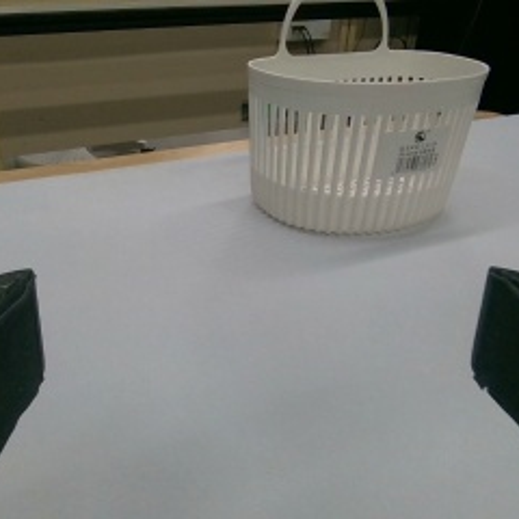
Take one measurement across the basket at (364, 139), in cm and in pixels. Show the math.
Real span ≈ 14.2 cm
Opposite edges: (249, 116), (472, 116)
Apparent span = 472 - 249 = 223 px
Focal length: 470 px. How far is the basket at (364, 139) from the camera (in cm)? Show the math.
Depth = focal length × real span / apparent span = 470 × 14.2 / 223 = 29.9 cm
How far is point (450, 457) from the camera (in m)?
0.174
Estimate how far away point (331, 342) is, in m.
0.230
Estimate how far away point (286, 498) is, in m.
0.162
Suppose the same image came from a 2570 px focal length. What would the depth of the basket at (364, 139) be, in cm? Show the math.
Depth = focal length × real span / apparent span = 2570 × 14.2 / 223 = 163.7 cm
